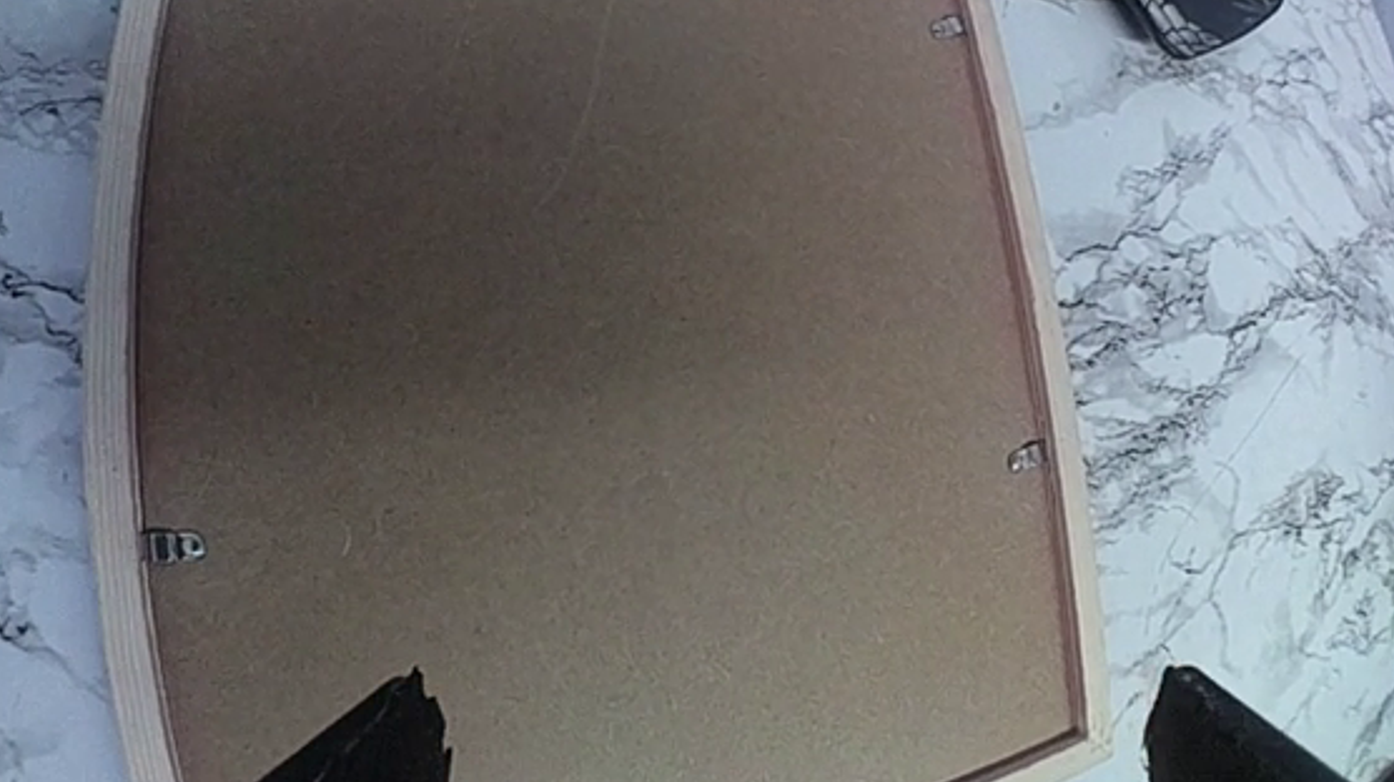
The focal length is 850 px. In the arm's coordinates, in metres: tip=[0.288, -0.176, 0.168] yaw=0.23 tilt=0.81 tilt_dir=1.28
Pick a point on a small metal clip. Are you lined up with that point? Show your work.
Small metal clip: pixel (171, 547)
Where the gripper would land, going straight down: (554, 602)
Gap right in the picture ≈ -0.111 m
Gap up in the picture ≈ 0.010 m
Picture right, in the arm's axes = (cos(yaw), sin(yaw)) = (cos(0.23), sin(0.23)) = (0.974, 0.228)
Picture up, in the arm's axes = (-sin(yaw), cos(yaw)) = (-0.228, 0.974)
Move = gap right · picture right + gap up · picture up = -0.111 · (0.974, 0.228) + 0.010 · (-0.228, 0.974) = (-0.110, -0.016) m
Goal = tip + move = (0.288, -0.176) + (-0.110, -0.016) = (0.178, -0.192) m
Length of the move = √((-0.110)² + (-0.016)²) = 0.111 m
Lined up (within 0.02 m)? 0.111 ≥ 0.02, so no
